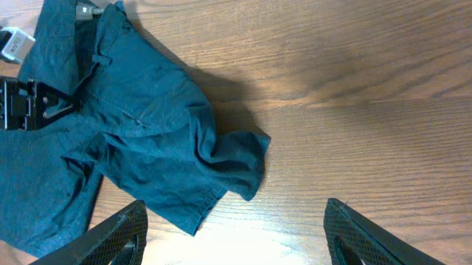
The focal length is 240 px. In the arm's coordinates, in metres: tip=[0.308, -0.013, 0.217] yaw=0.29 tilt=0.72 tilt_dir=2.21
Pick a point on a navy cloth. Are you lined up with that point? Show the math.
Navy cloth: at (140, 138)
Spot straight below the gripper: (284, 200)
Offset right in the picture ≈ -0.196 m
Offset up in the picture ≈ 0.081 m
Picture right, in the arm's axes = (cos(yaw), sin(yaw)) = (cos(0.29), sin(0.29)) = (0.958, 0.286)
Picture up, in the arm's axes = (-sin(yaw), cos(yaw)) = (-0.286, 0.958)
Move = offset right × picture right + offset up × picture up = -0.196 × (0.958, 0.286) + 0.081 × (-0.286, 0.958) = (-0.211, 0.022) m
New position = tip + move = (0.308, -0.013) + (-0.211, 0.022) = (0.097, 0.009) m
Distance to move = √((-0.211)² + 0.022²) = 0.212 m
Lined up (within 0.02 m)? 0.212 ≥ 0.02, so no
